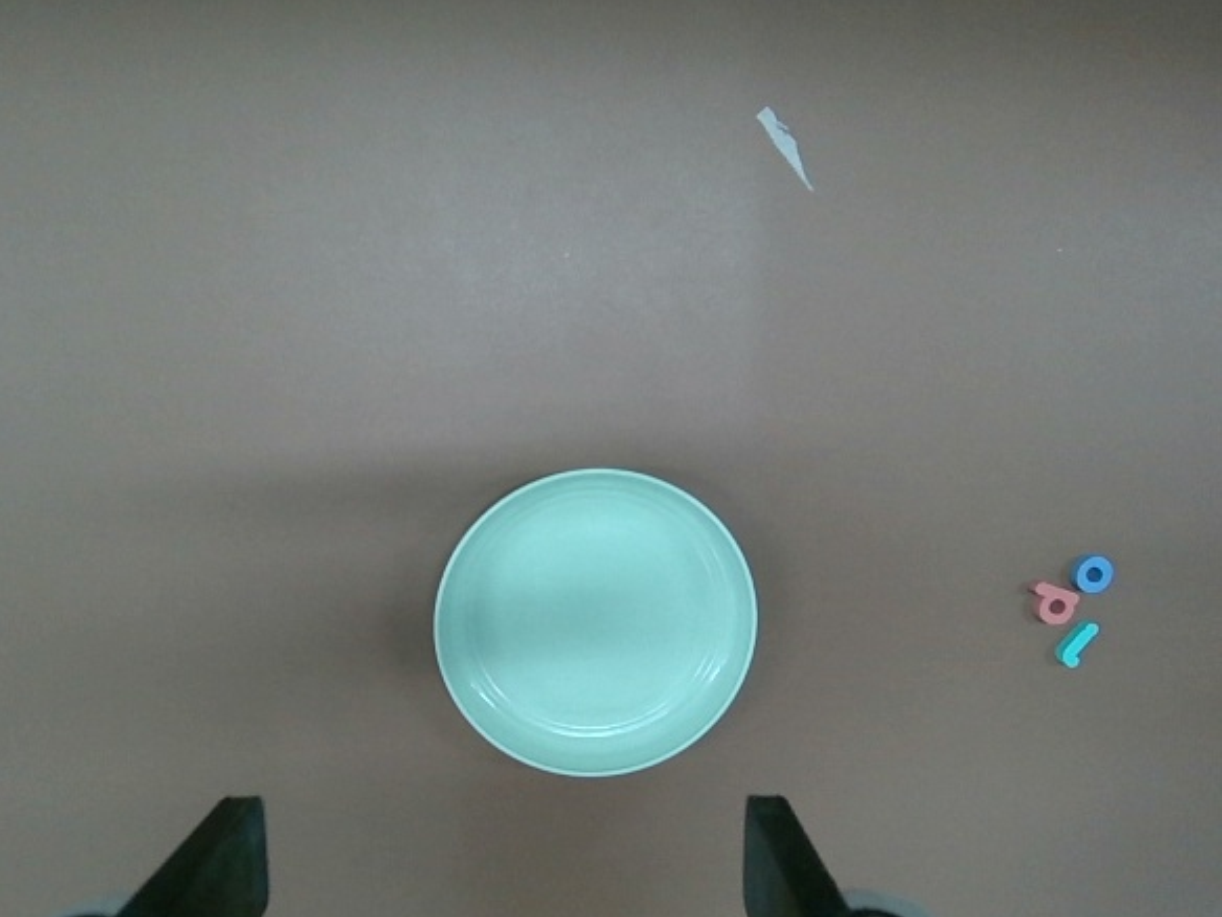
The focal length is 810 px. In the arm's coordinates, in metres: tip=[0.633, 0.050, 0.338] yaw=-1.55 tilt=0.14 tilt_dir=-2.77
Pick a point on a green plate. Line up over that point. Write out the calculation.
Green plate: pixel (597, 620)
Going straight down, the gripper lands at: (515, 495)
Gap right in the picture ≈ 0.049 m
Gap up in the picture ≈ -0.087 m
Picture right, in the arm's axes = (cos(yaw), sin(yaw)) = (cos(-1.55), sin(-1.55)) = (0.021, -1.000)
Picture up, in the arm's axes = (-sin(yaw), cos(yaw)) = (1.000, 0.021)
Move = gap right * picture right + gap up * picture up = 0.049 * (0.021, -1.000) + (-0.087) * (1.000, 0.021) = (-0.086, -0.051) m
New position = tip + move = (0.633, 0.050) + (-0.086, -0.051) = (0.547, -0.001) m
Length of the move = sqrt((-0.086)^2 + (-0.051)^2) = 0.100 m
Already lined up (within 0.02 m)? 0.100 >= 0.02, so no
